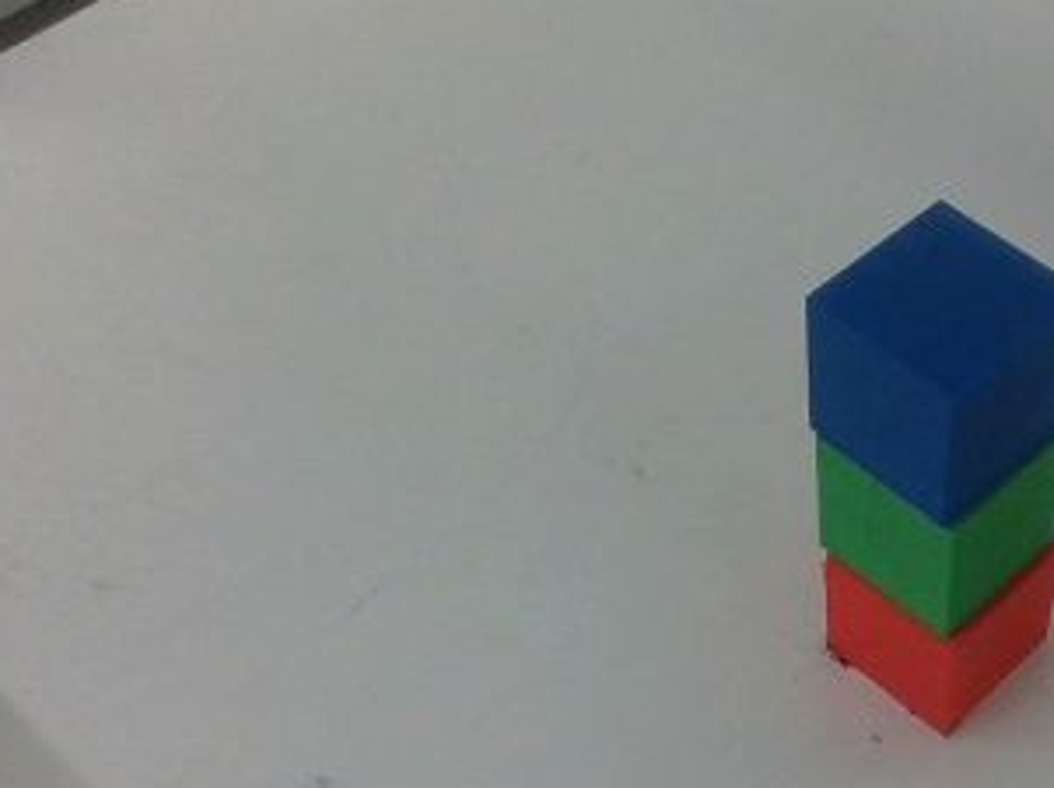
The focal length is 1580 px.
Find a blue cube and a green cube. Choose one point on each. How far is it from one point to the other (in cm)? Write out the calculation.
Blue cube: pixel (947, 320), depth ≈ 38.2 cm
Green cube: pixel (929, 565), depth ≈ 42.3 cm
Offset in the image plane ≈ 6.1 cm
Depth offset = 42.3 − 38.2 = 4.1 cm
Straight-line distance = √(offset in the image plane² + depth offset²) = √(6.1² + 4.1²) = 7.3 cm
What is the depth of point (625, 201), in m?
0.64
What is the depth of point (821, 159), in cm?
65.0
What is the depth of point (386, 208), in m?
0.63
